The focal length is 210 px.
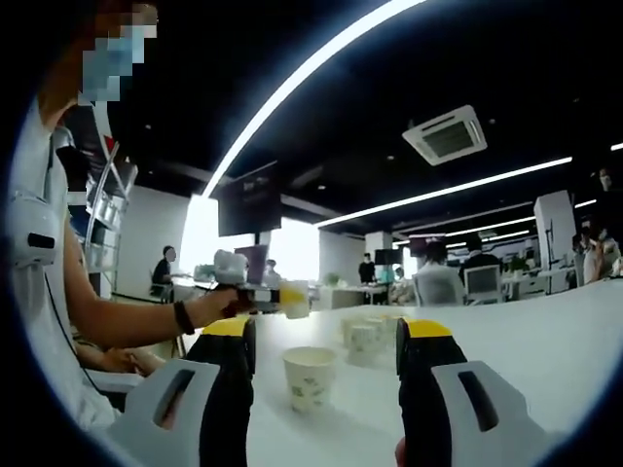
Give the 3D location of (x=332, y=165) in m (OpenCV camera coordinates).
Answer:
(0.187, -1.135, 3.757)

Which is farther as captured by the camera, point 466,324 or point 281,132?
point 281,132

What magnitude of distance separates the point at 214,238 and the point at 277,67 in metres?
4.278

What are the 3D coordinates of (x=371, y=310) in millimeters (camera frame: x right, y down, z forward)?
(295, 511, 1148)

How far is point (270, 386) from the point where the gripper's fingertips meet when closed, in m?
0.265

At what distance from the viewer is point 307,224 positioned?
6444 millimetres

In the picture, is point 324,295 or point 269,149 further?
point 324,295

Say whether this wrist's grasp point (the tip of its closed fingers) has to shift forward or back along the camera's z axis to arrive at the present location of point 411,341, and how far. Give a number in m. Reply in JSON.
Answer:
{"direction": "back", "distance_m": 0.046}

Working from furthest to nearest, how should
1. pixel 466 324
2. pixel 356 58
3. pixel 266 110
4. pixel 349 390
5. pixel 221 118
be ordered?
pixel 221 118 > pixel 266 110 > pixel 356 58 > pixel 466 324 > pixel 349 390

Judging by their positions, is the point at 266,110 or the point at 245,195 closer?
the point at 245,195

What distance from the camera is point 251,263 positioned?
1.127m

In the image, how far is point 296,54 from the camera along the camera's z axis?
1.601m

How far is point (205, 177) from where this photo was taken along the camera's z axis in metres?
3.853

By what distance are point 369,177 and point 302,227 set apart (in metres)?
2.953

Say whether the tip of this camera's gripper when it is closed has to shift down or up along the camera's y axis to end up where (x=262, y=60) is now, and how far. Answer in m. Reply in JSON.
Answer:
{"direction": "up", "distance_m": 1.864}

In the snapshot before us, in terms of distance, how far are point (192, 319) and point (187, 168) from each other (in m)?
4.214

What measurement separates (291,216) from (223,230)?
15.746 feet

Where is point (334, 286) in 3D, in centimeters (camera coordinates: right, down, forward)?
(29.0, 147.3, 488.6)

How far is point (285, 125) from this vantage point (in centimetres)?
277.7

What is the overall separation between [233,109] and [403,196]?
158.54 inches

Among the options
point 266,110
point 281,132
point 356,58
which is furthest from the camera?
point 281,132

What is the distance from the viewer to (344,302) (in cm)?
452.6

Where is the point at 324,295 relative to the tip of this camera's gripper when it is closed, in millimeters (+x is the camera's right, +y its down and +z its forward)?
(39, 1556, 4498)

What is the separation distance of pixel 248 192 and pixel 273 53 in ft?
5.495

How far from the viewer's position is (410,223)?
19.612 feet

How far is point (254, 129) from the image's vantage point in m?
2.334

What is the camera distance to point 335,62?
1.724 m
